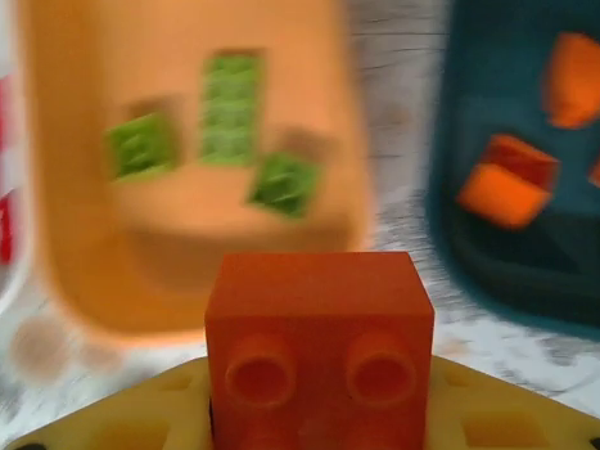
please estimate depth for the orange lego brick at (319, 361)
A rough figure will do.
The camera is 7 centimetres from the orange lego brick at (319, 361).
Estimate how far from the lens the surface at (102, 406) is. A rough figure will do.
7 centimetres or so.
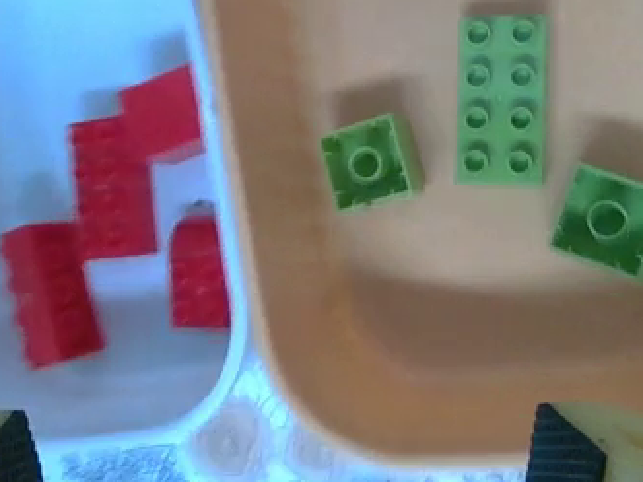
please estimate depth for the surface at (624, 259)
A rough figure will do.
The camera is 26 centimetres from the surface at (624, 259).
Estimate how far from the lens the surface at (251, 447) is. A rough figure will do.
34 centimetres or so.
